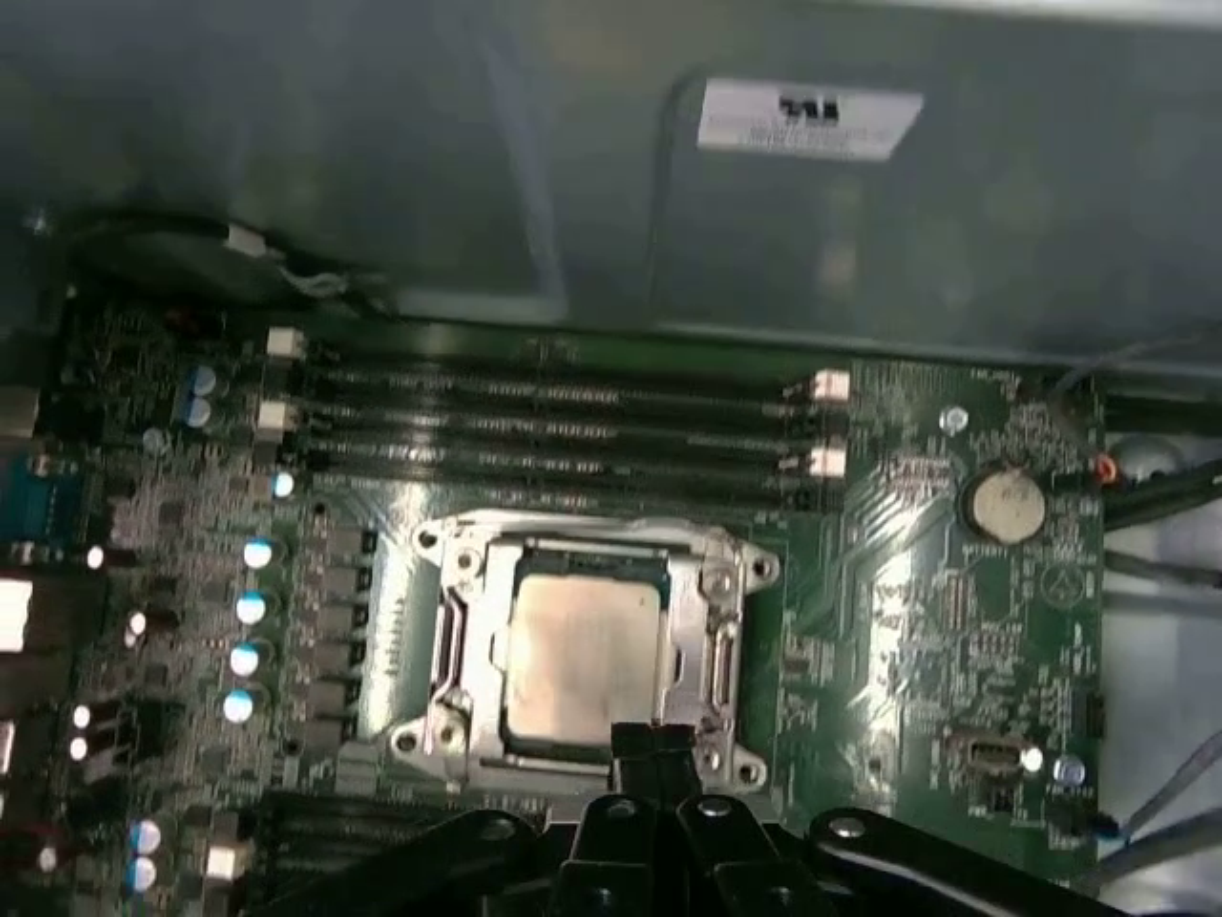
Q1. The coin battery is the target. Which way does the grey metal cpu cover @ (501, 568) have to move in the image to reach it, right or left?
A1. Right.

Q2. Is the coin battery too wide for a 2.1 inches grip? (yes/no)
A2. No.

